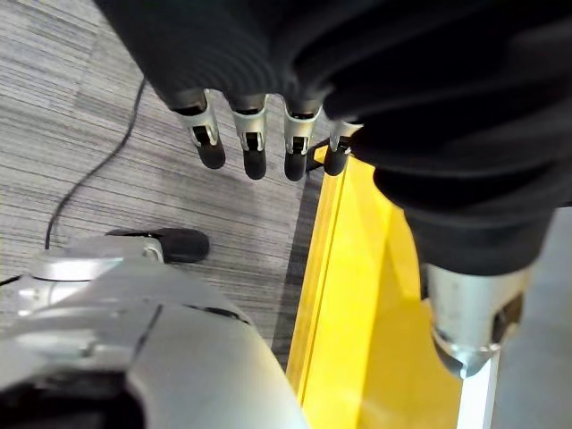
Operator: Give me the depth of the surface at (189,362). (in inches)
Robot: 3.7 inches
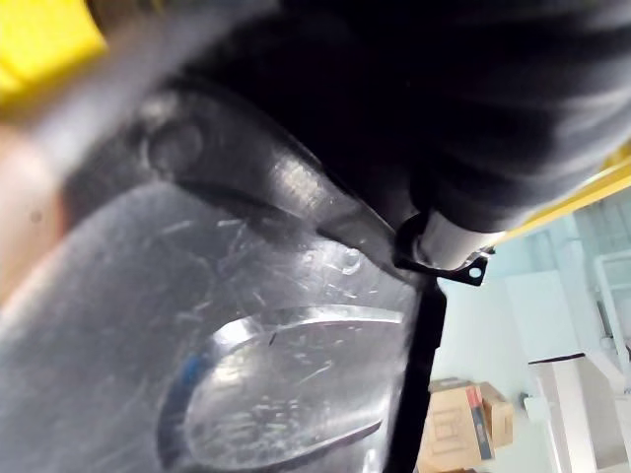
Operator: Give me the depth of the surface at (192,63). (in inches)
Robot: 3.7 inches
